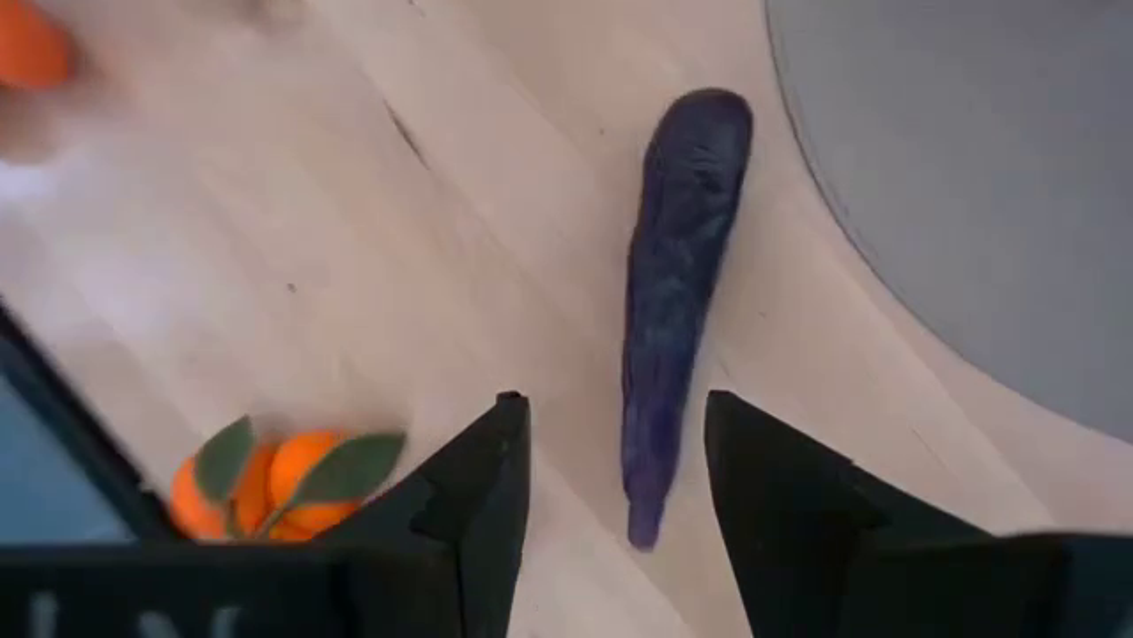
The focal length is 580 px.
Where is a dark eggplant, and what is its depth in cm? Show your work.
Position in the image: (675, 284)
Edges: (624, 494), (711, 88)
Span in the image = √((711 - 624)² + (494 - 88)²) = 415 px
Physical span ≈ 14.6 cm
Depth = focal length × physical span / span in the image = 580 × 14.6 / 415 = 20.4 cm
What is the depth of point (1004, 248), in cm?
19.4
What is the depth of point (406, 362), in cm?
25.5
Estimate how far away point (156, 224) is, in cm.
27.4
